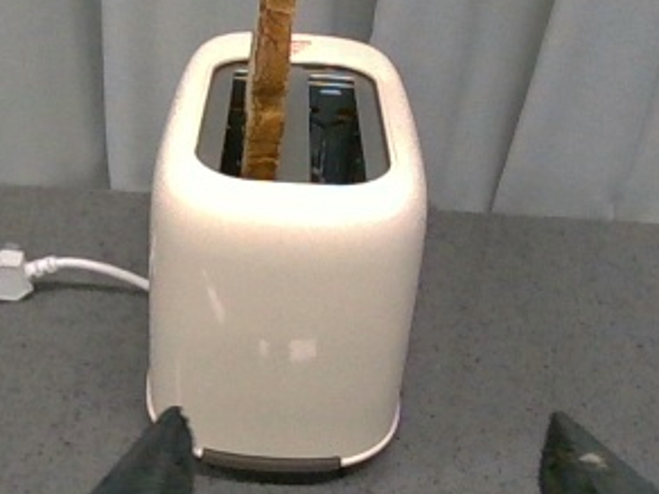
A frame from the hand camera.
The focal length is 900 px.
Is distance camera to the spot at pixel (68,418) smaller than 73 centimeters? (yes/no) yes
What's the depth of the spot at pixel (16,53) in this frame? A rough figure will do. 67 centimeters
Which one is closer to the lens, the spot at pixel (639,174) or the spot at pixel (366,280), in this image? the spot at pixel (366,280)
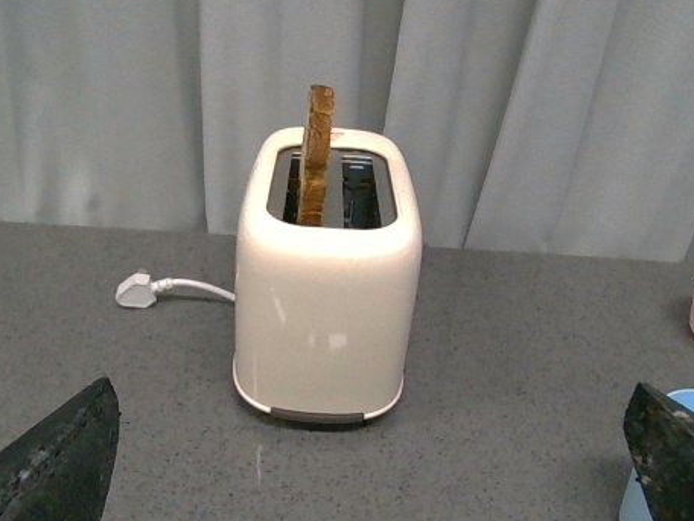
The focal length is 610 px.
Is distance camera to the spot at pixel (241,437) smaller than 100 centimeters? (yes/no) yes
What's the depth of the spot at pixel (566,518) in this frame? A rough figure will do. 42 centimeters
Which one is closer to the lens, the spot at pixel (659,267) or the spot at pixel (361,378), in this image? the spot at pixel (361,378)
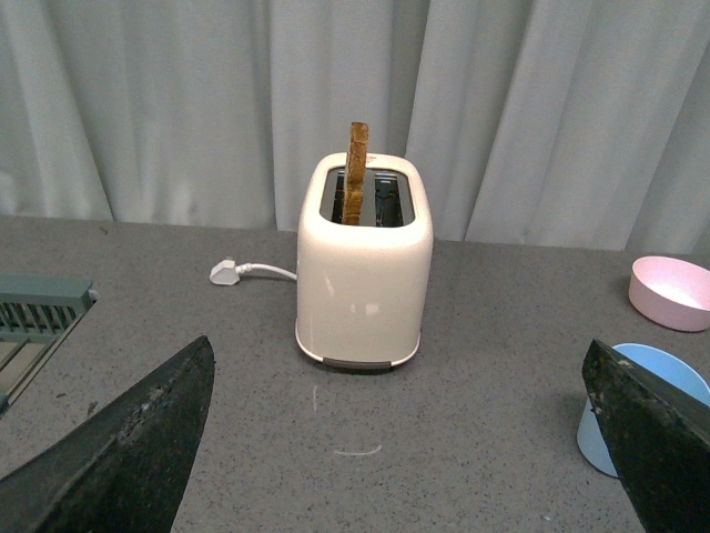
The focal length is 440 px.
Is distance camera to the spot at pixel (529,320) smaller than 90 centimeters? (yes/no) yes
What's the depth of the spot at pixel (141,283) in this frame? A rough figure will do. 59 centimeters
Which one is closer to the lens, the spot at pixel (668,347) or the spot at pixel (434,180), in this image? the spot at pixel (668,347)
